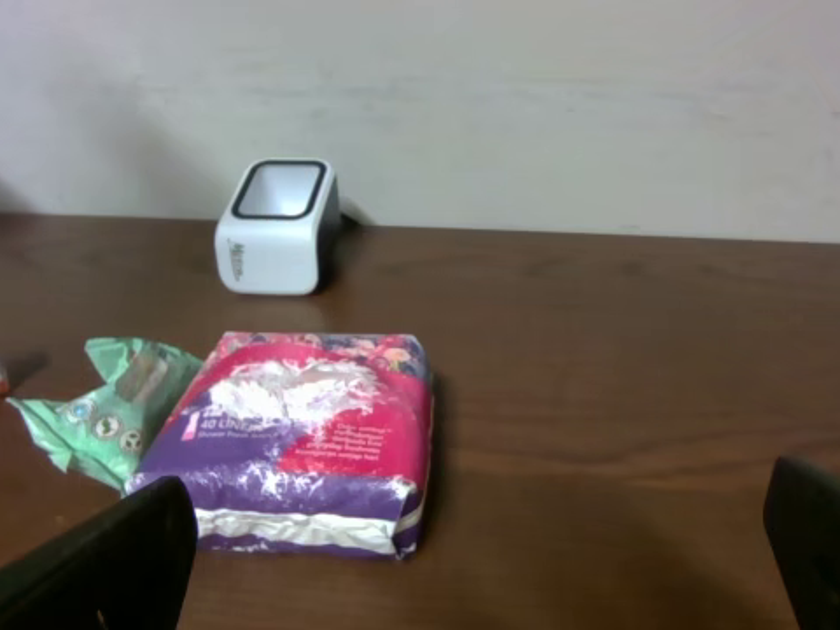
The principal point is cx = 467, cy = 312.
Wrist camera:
**Along the camera's axes (x right, y down, z forward), how many inches is the white box-shaped scanner from the gripper's fingertips in x, in y, and in z? Make each value positive if it lies on that axis's positive side of the fingertips.**
(-6.1, -4.3, 14.8)

**How is the green wipes pack positioned relative to the camera? Give its x, y, z in inches, where the axes are x right, y down, z forward.**
(-7.6, 2.4, 11.4)

